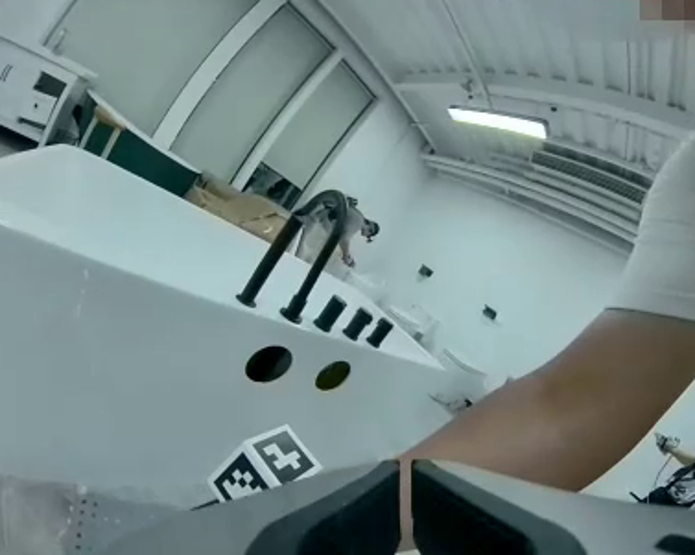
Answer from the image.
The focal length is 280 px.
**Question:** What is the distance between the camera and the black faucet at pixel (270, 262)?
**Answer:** about 0.53 meters

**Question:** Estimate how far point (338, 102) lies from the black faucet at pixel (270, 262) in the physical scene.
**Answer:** about 3.69 meters

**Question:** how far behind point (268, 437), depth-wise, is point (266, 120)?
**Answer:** about 2.90 meters

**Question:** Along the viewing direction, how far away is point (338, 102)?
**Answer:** about 3.47 meters

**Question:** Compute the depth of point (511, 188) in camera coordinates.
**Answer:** about 3.08 meters

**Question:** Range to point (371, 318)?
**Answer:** about 0.73 meters

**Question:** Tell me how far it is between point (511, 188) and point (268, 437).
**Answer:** about 3.74 meters

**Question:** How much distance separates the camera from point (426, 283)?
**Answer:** about 3.77 meters

